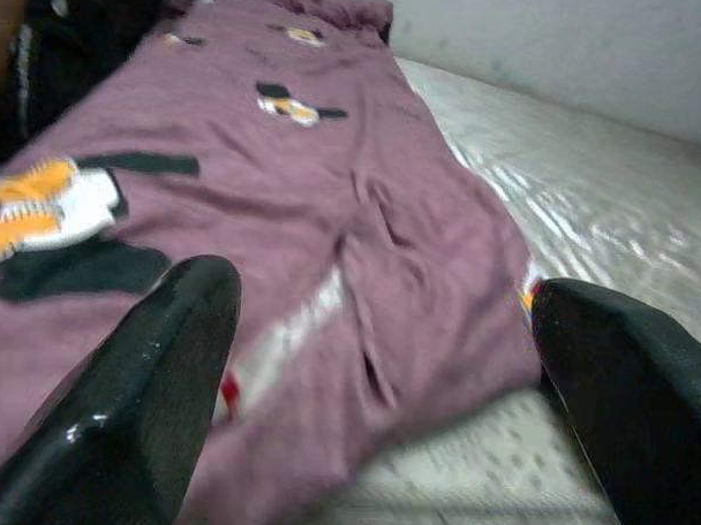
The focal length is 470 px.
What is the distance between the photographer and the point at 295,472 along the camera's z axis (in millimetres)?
191

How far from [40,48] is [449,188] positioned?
3.009 feet

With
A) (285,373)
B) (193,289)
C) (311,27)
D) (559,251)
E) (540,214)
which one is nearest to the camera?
(193,289)

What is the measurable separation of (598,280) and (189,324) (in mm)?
555

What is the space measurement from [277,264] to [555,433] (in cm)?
22.4

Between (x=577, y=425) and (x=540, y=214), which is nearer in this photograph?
(x=577, y=425)

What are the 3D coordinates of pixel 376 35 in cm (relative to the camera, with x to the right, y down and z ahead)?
(6.8, -60.2, 123.5)

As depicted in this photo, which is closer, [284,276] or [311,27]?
[284,276]

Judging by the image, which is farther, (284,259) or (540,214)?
(540,214)

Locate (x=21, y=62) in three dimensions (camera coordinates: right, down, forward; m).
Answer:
(-0.658, -0.400, 0.948)

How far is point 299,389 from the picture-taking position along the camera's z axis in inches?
8.09

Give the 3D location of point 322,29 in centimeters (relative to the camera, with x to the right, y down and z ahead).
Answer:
(-6.9, -56.9, 114.1)

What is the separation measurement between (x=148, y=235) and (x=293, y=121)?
1.073 ft

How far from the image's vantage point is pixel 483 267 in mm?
329

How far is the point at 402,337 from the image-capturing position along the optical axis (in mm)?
254

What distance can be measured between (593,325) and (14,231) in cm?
34.6

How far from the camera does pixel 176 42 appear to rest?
0.772m

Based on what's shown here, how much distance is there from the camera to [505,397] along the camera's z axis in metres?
0.329

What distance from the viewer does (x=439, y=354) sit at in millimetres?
270

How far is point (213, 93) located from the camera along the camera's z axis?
61.8cm

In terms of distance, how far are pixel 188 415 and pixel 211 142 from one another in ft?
1.494

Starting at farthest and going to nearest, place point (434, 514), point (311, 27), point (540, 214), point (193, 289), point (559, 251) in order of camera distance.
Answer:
1. point (311, 27)
2. point (540, 214)
3. point (559, 251)
4. point (434, 514)
5. point (193, 289)

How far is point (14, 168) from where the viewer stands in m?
0.404
